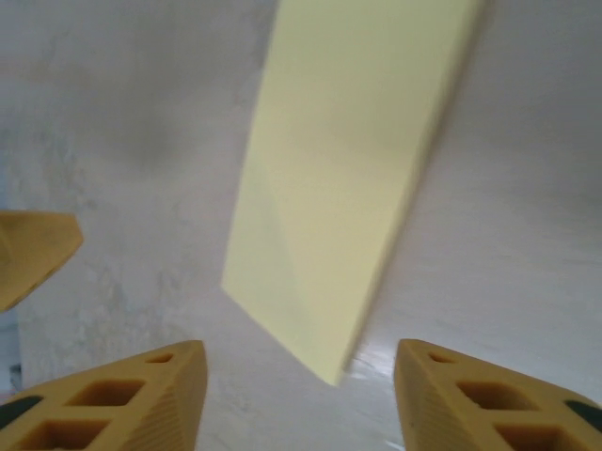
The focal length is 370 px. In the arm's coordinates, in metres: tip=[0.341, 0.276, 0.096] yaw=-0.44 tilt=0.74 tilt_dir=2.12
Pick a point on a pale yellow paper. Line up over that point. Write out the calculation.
Pale yellow paper: pixel (360, 70)
Where the gripper would land: (420, 289)
Gap right in the image ~ -0.029 m
Gap up in the image ~ 0.096 m
Image right, in the arm's axes = (cos(yaw), sin(yaw)) = (cos(-0.44), sin(-0.44)) = (0.905, -0.426)
Image up, in the arm's axes = (-sin(yaw), cos(yaw)) = (0.426, 0.905)
Move = gap right * image right + gap up * image up = -0.029 * (0.905, -0.426) + 0.096 * (0.426, 0.905) = (0.015, 0.099) m
Goal = tip + move = (0.341, 0.276) + (0.015, 0.099) = (0.356, 0.375) m
Distance to move = sqrt(0.015**2 + 0.099**2) = 0.100 m
Lined up before moving (within 0.02 m)? 0.100 >= 0.02, so no
